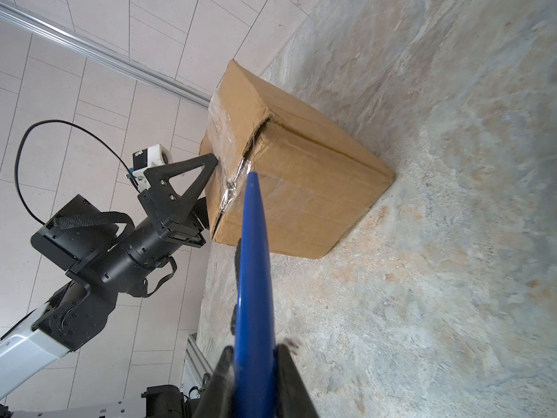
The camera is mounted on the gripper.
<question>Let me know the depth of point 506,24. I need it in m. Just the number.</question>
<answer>0.219</answer>
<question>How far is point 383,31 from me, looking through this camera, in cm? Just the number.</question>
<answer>32.4</answer>
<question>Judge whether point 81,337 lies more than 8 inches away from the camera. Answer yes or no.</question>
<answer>yes</answer>
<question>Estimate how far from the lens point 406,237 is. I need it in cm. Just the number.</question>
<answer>23.7</answer>
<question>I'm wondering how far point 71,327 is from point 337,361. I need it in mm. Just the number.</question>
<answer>320</answer>
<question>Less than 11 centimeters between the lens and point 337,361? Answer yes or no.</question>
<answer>no</answer>
